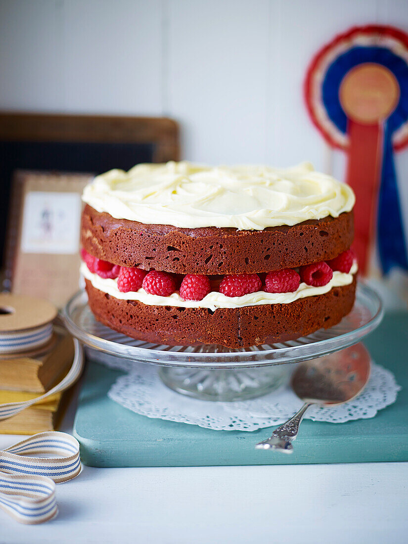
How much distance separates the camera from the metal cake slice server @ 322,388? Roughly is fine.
61 centimeters.

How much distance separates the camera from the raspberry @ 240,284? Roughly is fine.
55 centimeters.

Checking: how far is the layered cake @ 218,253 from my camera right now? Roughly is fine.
55 centimeters.

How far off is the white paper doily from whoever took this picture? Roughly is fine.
59 centimeters.

